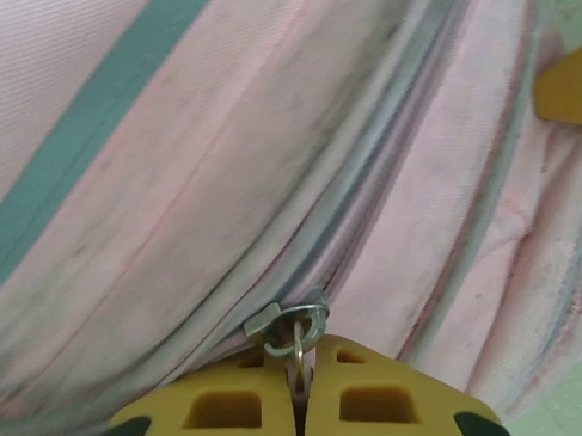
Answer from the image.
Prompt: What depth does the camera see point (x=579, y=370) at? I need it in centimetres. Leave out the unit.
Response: 24.0

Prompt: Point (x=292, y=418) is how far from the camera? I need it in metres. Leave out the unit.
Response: 0.066

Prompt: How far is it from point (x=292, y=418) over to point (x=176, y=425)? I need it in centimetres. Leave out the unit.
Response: 1.6

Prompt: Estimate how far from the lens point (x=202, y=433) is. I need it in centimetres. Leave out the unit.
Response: 6.2

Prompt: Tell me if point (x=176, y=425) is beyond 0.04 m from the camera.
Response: Yes

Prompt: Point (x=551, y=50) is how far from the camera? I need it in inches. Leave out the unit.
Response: 6.2

